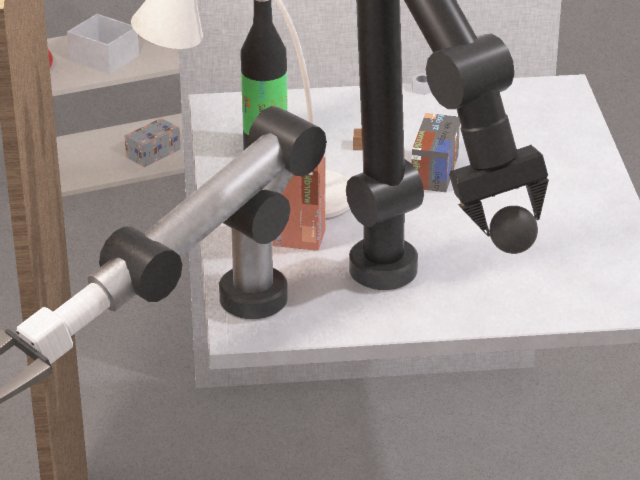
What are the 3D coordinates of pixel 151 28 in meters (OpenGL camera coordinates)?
(-0.257, 0.322, -2.905)

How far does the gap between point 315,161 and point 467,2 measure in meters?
0.978

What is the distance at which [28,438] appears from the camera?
156.29 inches

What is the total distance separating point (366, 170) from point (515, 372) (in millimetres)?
1433

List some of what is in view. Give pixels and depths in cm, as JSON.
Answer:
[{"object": "nut", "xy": [420, 84], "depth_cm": 338.1}]

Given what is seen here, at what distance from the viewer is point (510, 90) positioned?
11.162ft

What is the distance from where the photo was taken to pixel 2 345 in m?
2.551

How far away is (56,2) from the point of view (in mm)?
5620

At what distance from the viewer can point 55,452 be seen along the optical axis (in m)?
2.923

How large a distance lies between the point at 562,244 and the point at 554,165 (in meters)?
0.236

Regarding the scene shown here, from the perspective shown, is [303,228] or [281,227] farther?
[303,228]

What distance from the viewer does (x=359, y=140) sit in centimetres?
322.3

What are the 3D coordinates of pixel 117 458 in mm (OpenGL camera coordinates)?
(-416, -449, -3916)

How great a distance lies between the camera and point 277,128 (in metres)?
2.748

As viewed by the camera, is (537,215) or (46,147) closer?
(537,215)

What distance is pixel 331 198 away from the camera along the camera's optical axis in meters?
3.076

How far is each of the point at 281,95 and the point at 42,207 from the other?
0.462 m

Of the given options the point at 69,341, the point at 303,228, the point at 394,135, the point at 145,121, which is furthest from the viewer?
the point at 145,121
